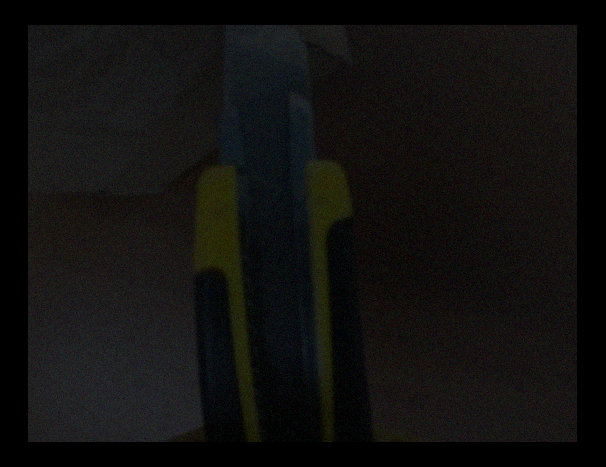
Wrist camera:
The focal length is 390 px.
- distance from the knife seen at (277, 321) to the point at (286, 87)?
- approximately 0.046 metres
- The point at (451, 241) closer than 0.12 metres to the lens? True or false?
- false
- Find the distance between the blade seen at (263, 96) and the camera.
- approximately 0.072 metres
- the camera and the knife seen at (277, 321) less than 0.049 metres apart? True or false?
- false
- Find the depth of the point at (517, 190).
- approximately 0.253 metres
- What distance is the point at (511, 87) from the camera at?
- approximately 0.261 metres
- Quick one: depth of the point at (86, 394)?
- approximately 0.205 metres
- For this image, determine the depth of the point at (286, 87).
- approximately 0.074 metres
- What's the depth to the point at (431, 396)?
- approximately 0.232 metres
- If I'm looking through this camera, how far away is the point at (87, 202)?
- approximately 0.215 metres
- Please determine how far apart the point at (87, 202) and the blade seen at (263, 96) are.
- approximately 0.193 metres
